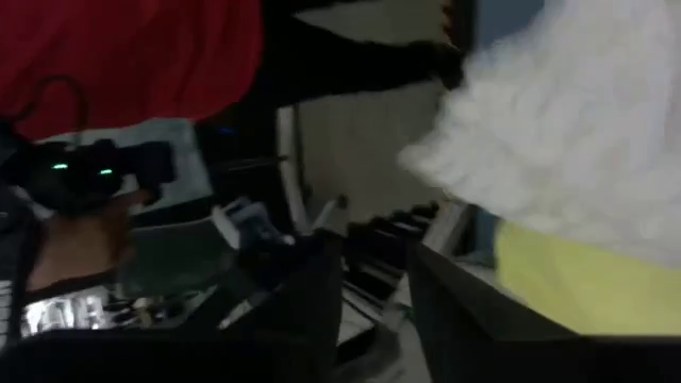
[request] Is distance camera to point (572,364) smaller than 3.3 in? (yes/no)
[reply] yes
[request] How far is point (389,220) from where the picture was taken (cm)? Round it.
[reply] 48
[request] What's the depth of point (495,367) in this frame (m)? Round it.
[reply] 0.05
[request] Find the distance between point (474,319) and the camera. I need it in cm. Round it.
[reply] 6
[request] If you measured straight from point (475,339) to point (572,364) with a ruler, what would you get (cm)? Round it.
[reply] 2
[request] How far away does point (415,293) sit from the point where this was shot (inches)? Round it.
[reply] 4
